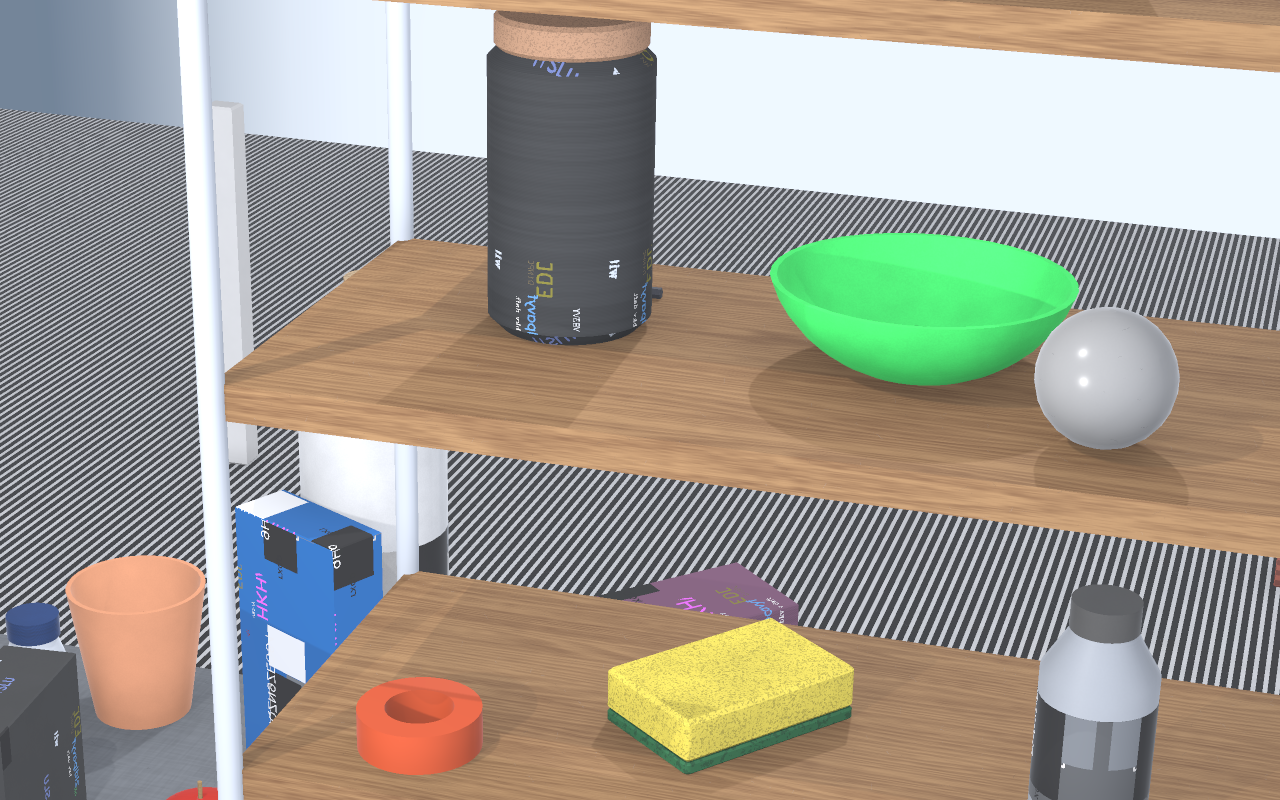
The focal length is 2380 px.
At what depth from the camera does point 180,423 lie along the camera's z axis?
14.281 ft

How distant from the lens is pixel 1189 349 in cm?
106.7

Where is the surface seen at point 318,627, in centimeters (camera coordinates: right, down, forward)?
(-18.4, 13.0, 136.2)

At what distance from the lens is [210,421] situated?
100.4cm

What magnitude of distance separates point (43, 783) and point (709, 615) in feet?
1.13

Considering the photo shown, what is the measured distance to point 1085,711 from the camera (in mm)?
993

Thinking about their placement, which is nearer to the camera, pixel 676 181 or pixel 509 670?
pixel 509 670

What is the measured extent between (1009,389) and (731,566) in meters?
0.43

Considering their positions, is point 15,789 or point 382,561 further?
point 382,561

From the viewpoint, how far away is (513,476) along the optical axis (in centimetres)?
415.1

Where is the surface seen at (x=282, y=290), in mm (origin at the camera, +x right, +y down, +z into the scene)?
(-762, -233, 5071)

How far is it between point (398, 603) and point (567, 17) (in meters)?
0.35

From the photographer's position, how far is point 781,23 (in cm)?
88.2

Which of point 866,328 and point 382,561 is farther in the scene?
point 382,561

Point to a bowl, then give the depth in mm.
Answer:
(922, 297), 1085 mm

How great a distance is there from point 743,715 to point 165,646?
0.53 m

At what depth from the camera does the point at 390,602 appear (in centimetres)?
123.1

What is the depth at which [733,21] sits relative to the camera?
88.7 cm
